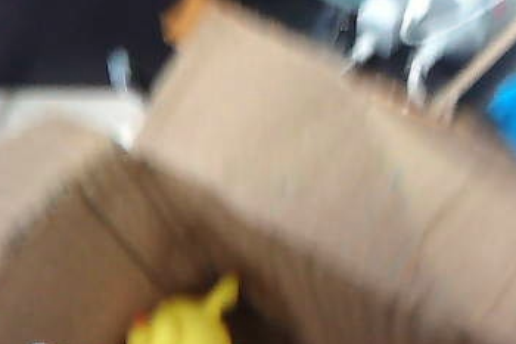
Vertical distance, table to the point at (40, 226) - 13.5 cm
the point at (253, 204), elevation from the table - 14.5 cm
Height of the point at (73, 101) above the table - 0.0 cm
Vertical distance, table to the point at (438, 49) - 2.9 cm
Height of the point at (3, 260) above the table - 13.4 cm
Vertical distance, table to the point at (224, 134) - 14.9 cm
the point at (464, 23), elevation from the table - 4.6 cm
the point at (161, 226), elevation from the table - 10.7 cm
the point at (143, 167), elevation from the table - 13.7 cm
